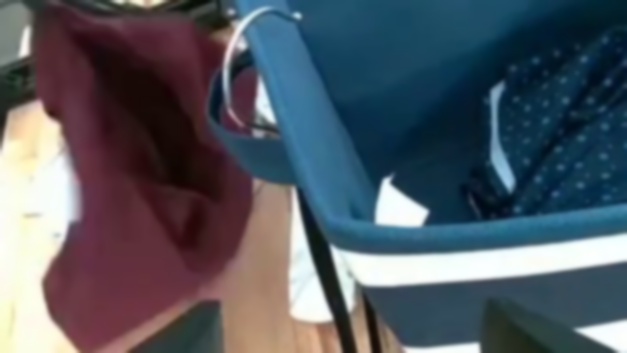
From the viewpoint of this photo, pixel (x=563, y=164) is 37.8 cm away.
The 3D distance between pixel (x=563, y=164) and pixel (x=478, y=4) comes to 12.6 cm.
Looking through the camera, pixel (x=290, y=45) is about 30.1 cm away.
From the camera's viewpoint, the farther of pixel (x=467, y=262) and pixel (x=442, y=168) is pixel (x=442, y=168).
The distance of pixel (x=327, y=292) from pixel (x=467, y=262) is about 13.2 cm.
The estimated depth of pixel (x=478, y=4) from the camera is 41.4 cm.
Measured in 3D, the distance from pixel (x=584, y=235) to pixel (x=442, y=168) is 32.5 cm.
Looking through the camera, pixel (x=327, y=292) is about 28.2 cm away.
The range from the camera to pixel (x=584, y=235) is 14.6 cm.
